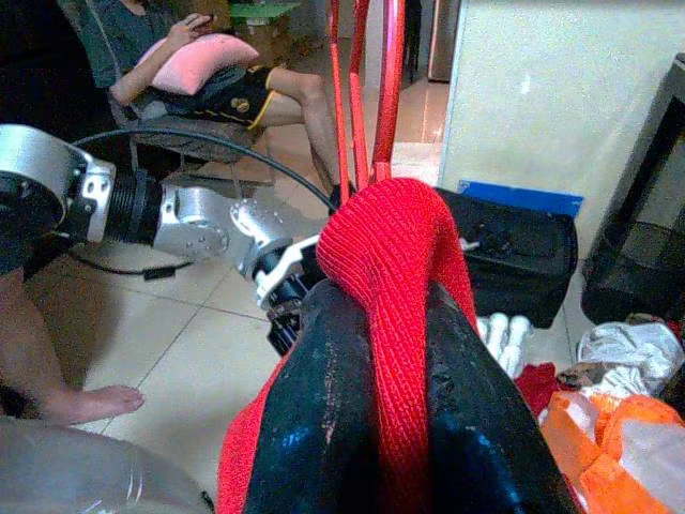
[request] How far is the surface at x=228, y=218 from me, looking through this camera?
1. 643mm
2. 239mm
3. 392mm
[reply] 3.
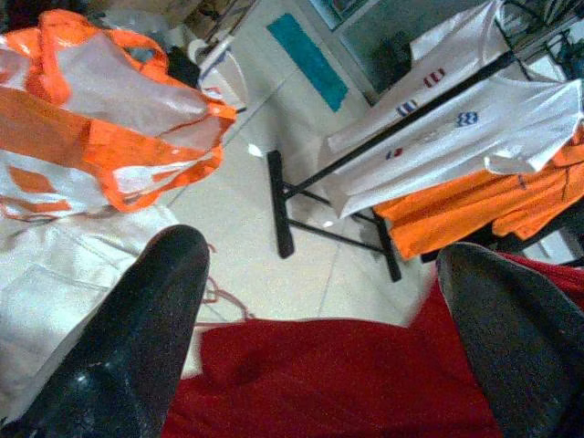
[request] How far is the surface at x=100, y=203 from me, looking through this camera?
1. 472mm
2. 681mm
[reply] 2.
